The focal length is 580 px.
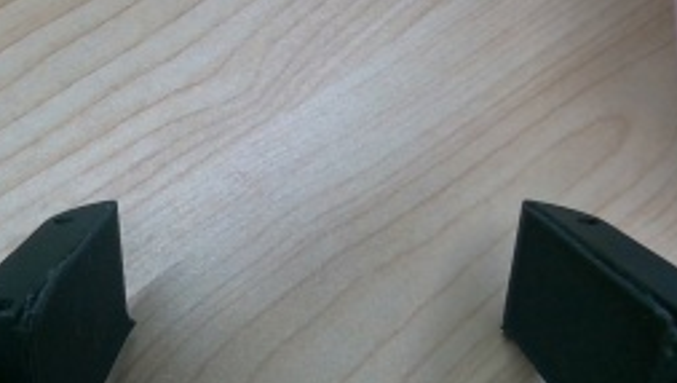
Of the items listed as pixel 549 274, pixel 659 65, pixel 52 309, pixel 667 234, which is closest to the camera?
pixel 52 309

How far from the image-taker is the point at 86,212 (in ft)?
0.269

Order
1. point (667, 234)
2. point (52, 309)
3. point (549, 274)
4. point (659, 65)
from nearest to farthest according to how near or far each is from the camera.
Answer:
point (52, 309), point (549, 274), point (667, 234), point (659, 65)

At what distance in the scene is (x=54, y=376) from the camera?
63 millimetres

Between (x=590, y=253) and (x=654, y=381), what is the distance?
0.057ft

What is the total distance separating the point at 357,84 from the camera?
13.1cm

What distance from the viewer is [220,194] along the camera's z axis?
0.113m

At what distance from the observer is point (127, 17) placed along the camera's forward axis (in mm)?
135

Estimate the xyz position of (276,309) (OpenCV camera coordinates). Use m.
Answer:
(-0.011, 0.021, 0.103)

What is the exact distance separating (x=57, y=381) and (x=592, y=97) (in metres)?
0.121

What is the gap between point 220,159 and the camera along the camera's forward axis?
4.62 inches

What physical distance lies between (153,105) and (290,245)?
0.044 m

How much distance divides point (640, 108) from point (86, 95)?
120 millimetres

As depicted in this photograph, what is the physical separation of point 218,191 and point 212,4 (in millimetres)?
52

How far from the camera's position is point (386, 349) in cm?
10.1

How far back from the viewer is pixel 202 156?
4.62 inches

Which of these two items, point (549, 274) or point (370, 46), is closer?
point (549, 274)

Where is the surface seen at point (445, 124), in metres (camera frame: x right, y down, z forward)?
(0.022, -0.014, 0.127)

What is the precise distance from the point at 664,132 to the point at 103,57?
4.85 inches

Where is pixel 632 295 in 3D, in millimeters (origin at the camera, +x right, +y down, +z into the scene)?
(34, 12, 71)

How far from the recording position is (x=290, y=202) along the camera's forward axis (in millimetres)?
114

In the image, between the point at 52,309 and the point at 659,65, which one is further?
the point at 659,65

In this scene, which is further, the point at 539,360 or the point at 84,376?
the point at 539,360
